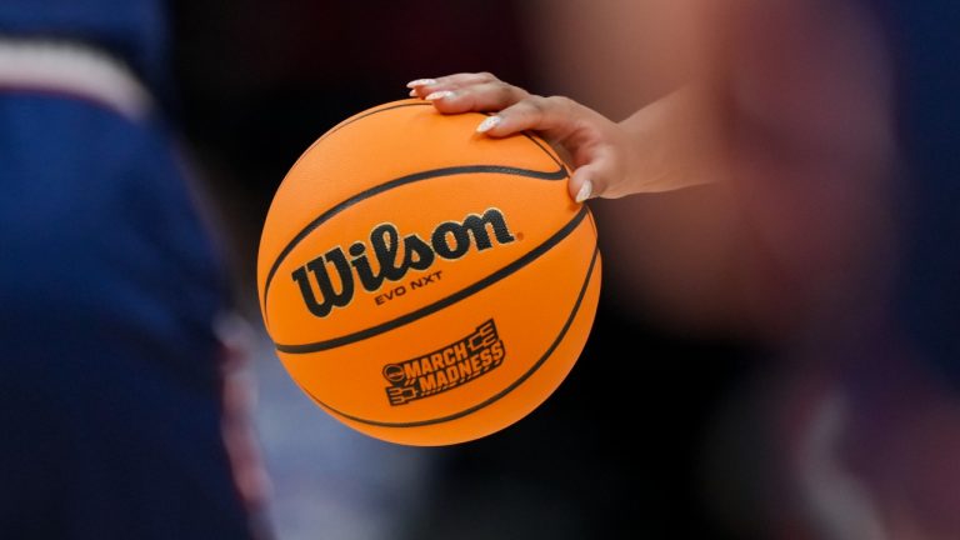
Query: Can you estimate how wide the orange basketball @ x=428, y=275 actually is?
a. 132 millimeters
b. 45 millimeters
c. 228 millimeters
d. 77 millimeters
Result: c.
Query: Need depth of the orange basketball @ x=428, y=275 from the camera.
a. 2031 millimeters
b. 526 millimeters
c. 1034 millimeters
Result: c.
